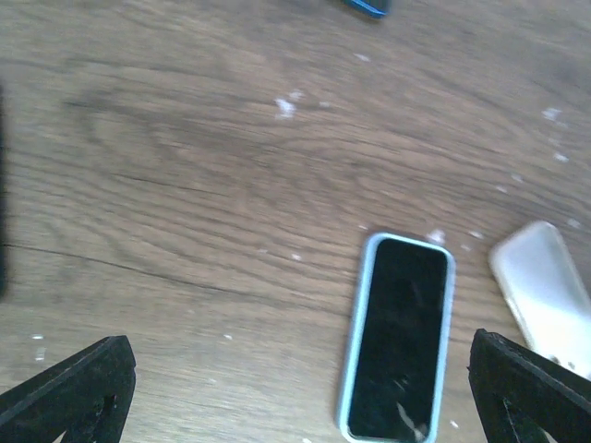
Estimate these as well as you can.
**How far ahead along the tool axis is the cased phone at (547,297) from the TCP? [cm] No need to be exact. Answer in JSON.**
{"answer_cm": 20}

